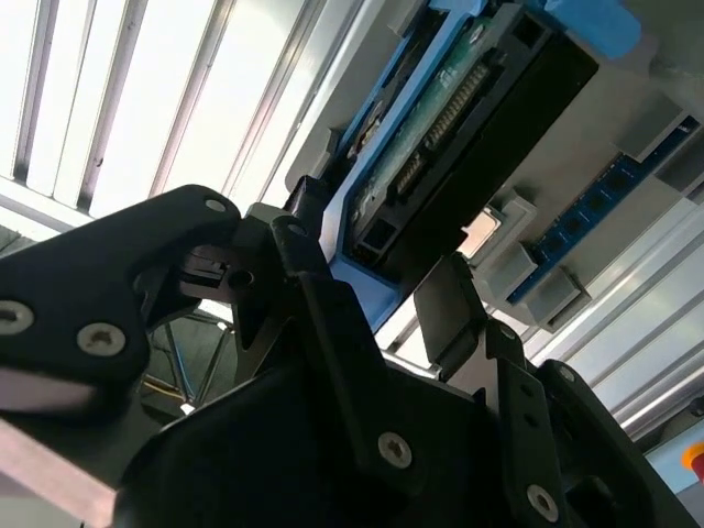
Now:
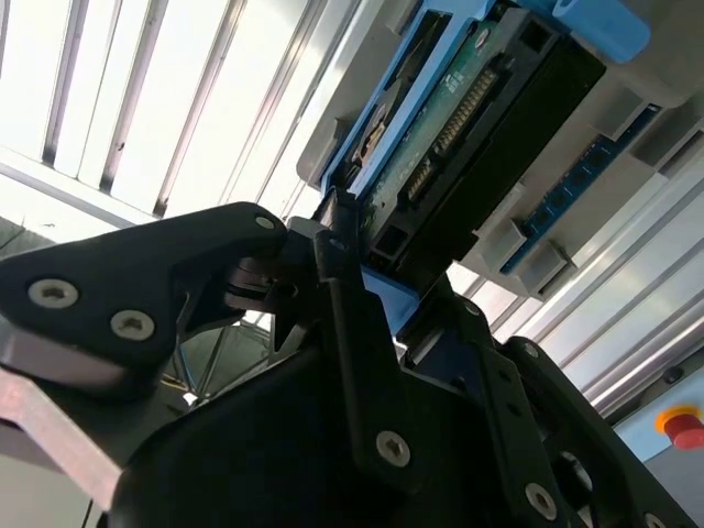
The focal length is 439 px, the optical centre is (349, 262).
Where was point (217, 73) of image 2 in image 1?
[202, 83]
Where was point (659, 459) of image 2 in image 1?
[687, 494]
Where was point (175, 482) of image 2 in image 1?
on the gripper
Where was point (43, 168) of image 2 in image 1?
[15, 187]
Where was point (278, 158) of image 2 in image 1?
[271, 176]
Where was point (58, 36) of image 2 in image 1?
[26, 42]
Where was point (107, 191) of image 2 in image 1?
[85, 211]
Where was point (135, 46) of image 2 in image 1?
[112, 53]
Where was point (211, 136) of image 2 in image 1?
[197, 152]
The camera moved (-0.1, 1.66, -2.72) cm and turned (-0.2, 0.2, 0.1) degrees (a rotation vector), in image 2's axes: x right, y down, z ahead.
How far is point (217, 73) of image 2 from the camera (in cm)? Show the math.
Same point in image 1: (202, 83)
Lens distortion: small
Without the rotation = (202, 83) rotated by (0.2, -0.2, -0.1) degrees = (200, 81)
Parallax in x = 200 − 217 = -17 px
Pixels from centre = 200 − 349 = -149 px
Depth = (focal length × move right − pixels from centre × move ahead) ÷ parallax = (439 × (-0.1) − (-149) × (-2.72)) ÷ (-17) = (-43.9 − 405.28) ÷ (-17) = -449.18 ÷ (-17) = 26.4 cm
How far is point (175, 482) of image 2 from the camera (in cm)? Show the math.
Same point in image 1: it moves with the camera, so can't triangulate
Estimated depth ≈ 5.4 cm
